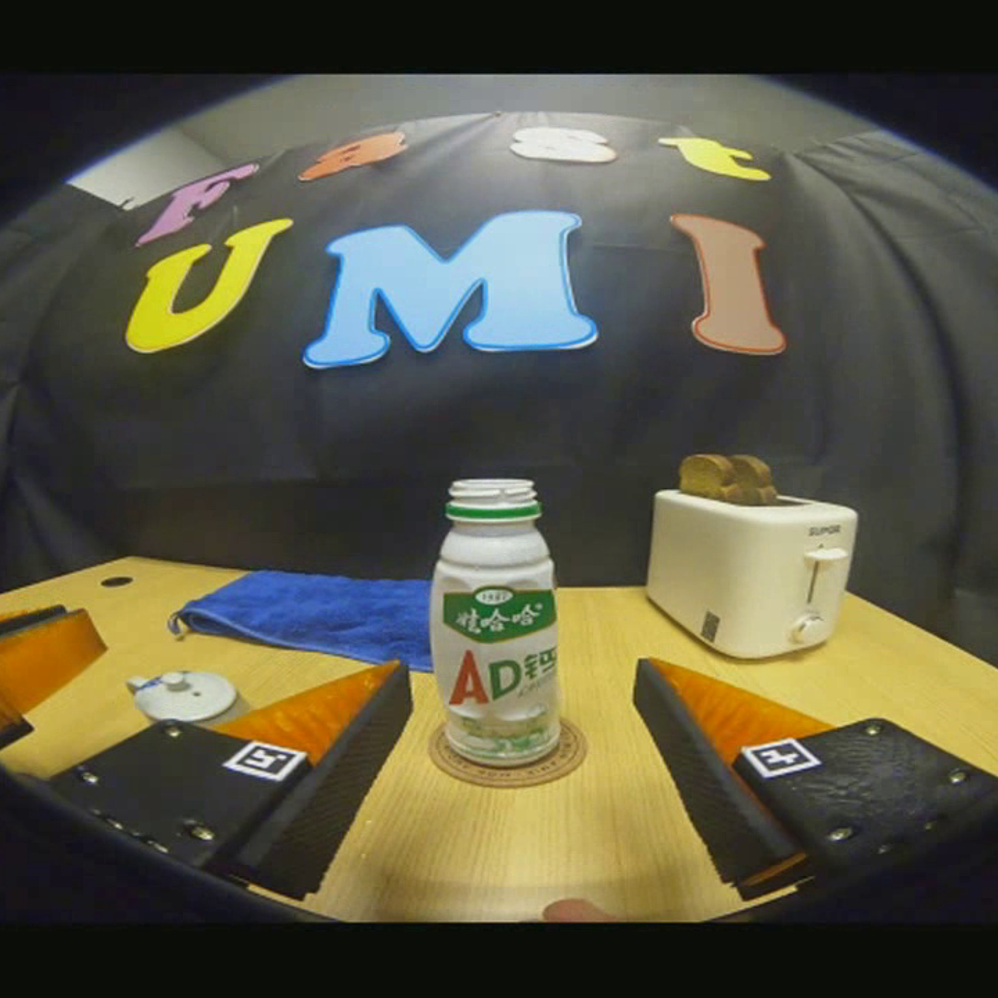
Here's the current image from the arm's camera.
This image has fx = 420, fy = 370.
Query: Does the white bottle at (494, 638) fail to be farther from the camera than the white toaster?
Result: Yes.
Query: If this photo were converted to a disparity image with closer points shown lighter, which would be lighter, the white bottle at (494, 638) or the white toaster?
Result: The white bottle.
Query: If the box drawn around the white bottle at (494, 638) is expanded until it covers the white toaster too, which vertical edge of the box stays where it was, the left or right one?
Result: Left.
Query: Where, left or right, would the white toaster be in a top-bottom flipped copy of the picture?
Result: Right.
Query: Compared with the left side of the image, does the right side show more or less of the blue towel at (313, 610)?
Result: Less.
